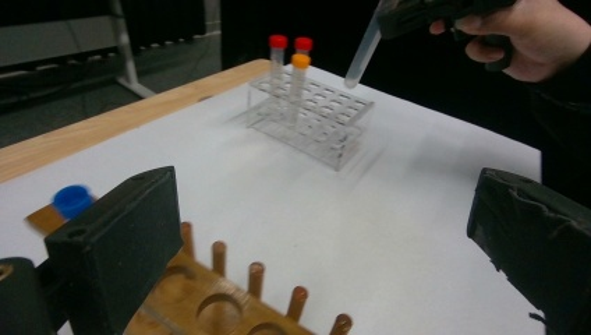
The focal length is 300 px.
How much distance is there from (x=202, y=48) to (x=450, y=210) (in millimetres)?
2448

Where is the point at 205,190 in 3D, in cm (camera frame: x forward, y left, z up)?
(33.9, 10.1, -2.5)

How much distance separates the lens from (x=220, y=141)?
414 millimetres

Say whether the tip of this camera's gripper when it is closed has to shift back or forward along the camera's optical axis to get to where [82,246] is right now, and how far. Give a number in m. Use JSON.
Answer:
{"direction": "back", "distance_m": 0.059}

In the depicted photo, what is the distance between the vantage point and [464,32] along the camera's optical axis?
28.3 centimetres

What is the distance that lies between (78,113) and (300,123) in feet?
5.089

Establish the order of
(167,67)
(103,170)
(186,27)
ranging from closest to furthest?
1. (103,170)
2. (167,67)
3. (186,27)

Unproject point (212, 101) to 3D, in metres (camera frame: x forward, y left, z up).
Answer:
(0.502, 0.138, 0.111)

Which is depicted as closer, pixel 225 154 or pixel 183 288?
pixel 183 288

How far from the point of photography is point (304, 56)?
0.367 meters

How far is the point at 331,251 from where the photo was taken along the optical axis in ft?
0.972

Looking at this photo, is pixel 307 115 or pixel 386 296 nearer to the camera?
pixel 386 296

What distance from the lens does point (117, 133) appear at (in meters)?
0.434

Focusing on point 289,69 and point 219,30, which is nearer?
point 289,69

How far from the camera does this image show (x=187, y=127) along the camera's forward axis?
1.417 feet

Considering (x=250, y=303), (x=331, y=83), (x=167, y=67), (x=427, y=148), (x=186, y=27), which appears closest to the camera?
(x=250, y=303)

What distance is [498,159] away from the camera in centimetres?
46.6

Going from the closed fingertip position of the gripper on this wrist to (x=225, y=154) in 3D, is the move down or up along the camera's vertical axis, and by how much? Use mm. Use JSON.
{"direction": "up", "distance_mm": 26}

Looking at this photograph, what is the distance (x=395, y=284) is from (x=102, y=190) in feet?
1.018

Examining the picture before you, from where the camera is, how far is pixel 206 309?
16.1 cm

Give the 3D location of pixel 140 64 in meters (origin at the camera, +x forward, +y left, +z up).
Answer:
(2.017, 1.043, 0.691)

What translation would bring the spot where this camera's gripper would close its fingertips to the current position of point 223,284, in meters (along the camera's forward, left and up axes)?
(0.053, 0.049, -0.056)

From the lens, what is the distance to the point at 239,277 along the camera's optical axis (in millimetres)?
263

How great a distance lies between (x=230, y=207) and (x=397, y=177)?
0.723 feet

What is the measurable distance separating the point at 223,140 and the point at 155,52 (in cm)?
218.7

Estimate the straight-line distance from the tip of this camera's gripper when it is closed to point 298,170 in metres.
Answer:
0.274

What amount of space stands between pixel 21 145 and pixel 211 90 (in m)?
0.293
